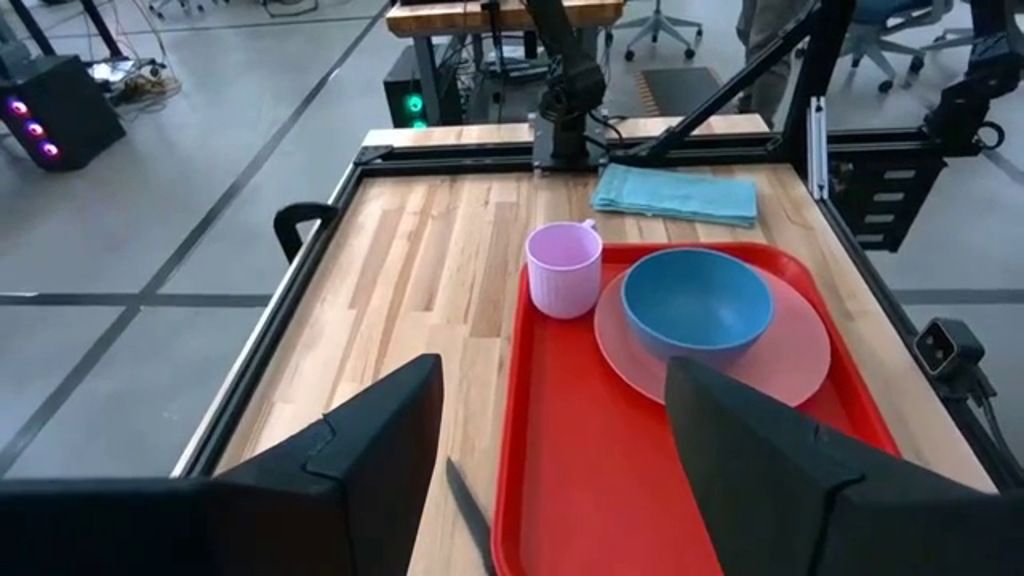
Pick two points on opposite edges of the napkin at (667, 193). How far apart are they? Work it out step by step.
Real size ≈ 23.7 cm
Opposite edges: (597, 186), (755, 203)
Size in the image = √((755 − 597)² + (203 − 186)²) = 159 px
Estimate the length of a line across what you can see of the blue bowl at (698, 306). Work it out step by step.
Real size ≈ 15.4 cm
Opposite edges: (624, 305), (772, 305)
Size in the image = 772 − 624 = 148 px
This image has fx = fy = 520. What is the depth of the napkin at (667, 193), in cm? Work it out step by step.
Distance from the camera = focal length × real size / size in the image = 520 × 23.7 / 159 = 77.5 cm
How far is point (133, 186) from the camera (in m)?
2.641
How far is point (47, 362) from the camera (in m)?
1.810
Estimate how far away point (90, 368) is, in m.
1.779
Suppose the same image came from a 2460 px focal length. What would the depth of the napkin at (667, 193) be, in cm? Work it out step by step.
Distance from the camera = focal length × real size / size in the image = 2460 × 23.7 / 159 = 366.7 cm
